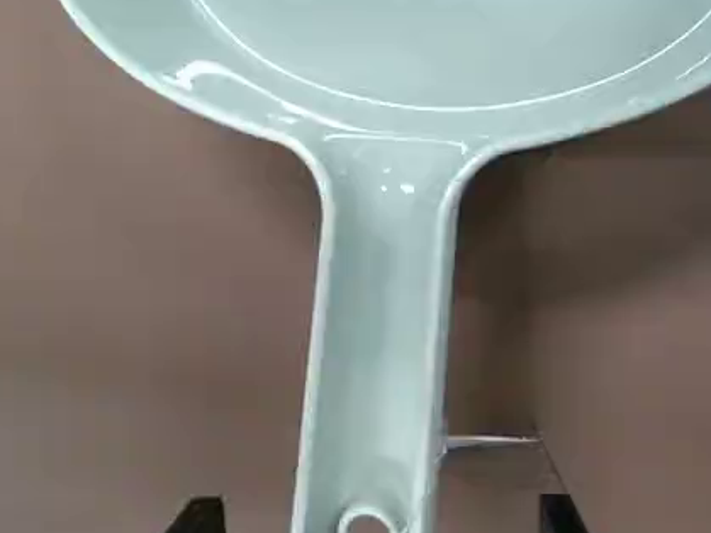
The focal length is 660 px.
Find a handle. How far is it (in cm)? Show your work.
Position in the image: (377, 360)
Endpoints: (304, 408), (442, 417)
Size in the image = √((442 − 304)² + (417 − 408)²) = 138 px
Real size ≈ 2.9 cm
Distance from the camera = focal length × real size / size in the image = 660 × 2.9 / 138 = 13.9 cm
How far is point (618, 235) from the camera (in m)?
0.200
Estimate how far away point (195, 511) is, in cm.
13.3
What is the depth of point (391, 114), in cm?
20.1
